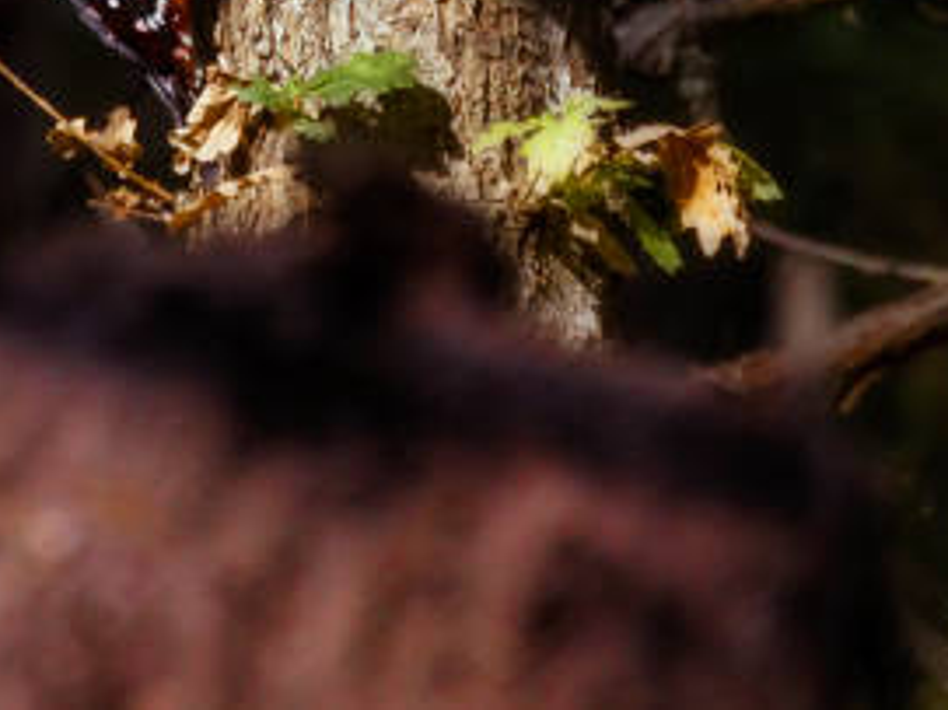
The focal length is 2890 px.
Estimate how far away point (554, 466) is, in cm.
88.6
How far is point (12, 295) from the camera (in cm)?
90.5
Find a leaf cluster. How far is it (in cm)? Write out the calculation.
Location: (634, 183)
Endpoints: (477, 141), (778, 197)
Size in pixels = sqrt((778 - 477)^2 + (197 - 141)^2) = 306 px
Physical size ≈ 14.0 cm
Distance from the camera = focal length * physical size / size in pixels = 2890 * 14.0 / 306 = 132.2 cm
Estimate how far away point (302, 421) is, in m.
0.887
